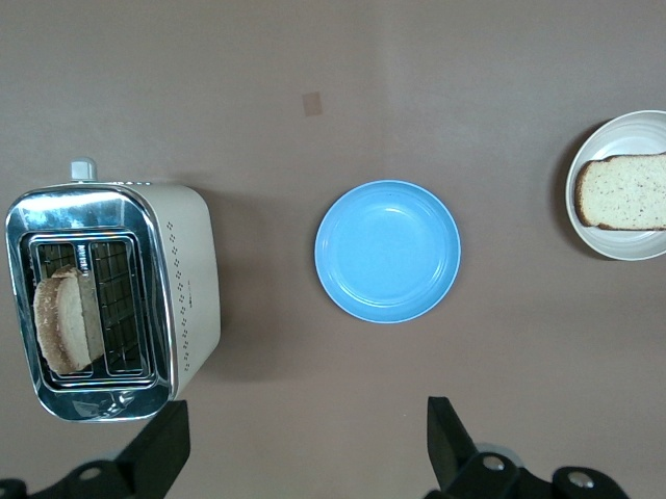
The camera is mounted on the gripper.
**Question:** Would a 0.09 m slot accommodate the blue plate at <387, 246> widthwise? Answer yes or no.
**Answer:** No

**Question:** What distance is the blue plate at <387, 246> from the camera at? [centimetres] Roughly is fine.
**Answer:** 57

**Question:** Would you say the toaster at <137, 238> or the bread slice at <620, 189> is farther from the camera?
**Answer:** bread slice

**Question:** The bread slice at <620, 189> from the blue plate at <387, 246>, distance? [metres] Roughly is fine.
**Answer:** 0.32

